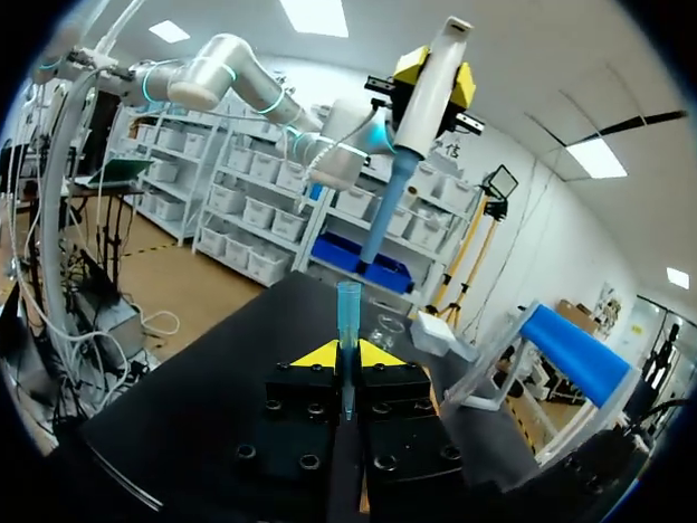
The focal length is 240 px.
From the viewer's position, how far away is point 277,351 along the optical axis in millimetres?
386

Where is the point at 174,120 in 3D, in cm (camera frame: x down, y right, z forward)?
(-192.2, -239.2, 212.4)

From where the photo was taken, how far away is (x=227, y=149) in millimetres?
1960

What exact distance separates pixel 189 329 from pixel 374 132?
149.9 cm

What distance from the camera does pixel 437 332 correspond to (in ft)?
1.933

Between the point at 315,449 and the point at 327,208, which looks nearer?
the point at 315,449

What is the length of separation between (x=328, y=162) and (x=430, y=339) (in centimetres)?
50.4

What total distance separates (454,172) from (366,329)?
2206 millimetres

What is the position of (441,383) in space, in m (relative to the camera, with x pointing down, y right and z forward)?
(0.285, 0.216, 0.464)

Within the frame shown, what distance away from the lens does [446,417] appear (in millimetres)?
350

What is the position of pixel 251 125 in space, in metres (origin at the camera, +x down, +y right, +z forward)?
(-1.289, -0.925, 1.842)

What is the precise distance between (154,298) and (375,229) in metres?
1.782

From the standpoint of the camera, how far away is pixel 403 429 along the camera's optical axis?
0.061m

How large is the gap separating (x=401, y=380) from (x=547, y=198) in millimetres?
3301

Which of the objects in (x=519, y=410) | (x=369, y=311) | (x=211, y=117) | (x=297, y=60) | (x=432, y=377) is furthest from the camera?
(x=297, y=60)

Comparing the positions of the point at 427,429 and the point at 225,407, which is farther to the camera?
the point at 225,407

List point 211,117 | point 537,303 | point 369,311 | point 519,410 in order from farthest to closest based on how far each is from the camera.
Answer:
point 211,117 > point 519,410 > point 369,311 > point 537,303

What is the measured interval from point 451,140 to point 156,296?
307.0 centimetres

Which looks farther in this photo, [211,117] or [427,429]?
[211,117]

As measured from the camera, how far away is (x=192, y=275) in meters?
1.767

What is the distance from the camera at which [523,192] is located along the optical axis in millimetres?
2113

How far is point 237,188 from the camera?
7.951 ft

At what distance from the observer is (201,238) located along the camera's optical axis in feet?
6.778
